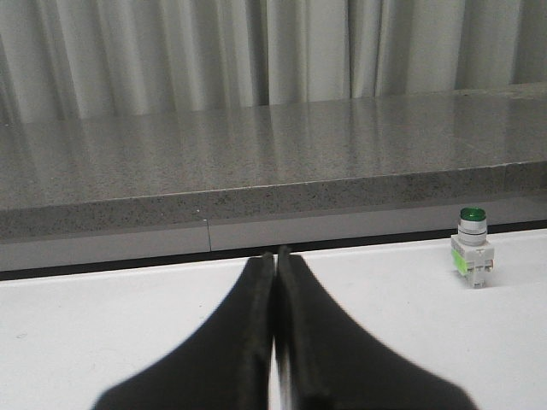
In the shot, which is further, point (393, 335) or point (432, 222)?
point (432, 222)

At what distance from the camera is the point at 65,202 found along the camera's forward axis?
0.51 m

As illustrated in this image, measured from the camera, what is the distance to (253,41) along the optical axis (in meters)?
1.04

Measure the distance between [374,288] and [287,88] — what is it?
74.1 centimetres

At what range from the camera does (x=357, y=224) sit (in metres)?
0.55

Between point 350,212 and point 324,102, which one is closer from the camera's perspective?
point 350,212

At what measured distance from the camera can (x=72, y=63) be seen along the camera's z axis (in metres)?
1.02

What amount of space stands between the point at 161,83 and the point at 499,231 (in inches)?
33.56

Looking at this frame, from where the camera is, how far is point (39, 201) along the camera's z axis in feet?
1.71

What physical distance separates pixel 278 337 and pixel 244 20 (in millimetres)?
1010

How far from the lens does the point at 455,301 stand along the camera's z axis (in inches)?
16.78

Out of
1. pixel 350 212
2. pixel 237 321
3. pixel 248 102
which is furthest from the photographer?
pixel 248 102

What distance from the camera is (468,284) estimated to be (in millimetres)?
451

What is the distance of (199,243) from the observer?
21.53 inches

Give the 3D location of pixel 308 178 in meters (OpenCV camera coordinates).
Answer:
(0.043, -0.009, 0.523)

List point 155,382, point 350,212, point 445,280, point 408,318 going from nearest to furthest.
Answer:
point 155,382
point 408,318
point 445,280
point 350,212

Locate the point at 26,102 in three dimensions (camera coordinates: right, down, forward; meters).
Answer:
(-0.621, -0.208, 1.057)

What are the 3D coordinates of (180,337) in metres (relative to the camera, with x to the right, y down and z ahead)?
(-0.091, 0.148, 0.410)

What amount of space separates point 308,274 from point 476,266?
38.7cm

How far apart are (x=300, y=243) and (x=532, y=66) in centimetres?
97.8

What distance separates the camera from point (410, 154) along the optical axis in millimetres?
584

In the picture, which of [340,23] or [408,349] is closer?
[408,349]

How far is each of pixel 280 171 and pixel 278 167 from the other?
0.01 metres
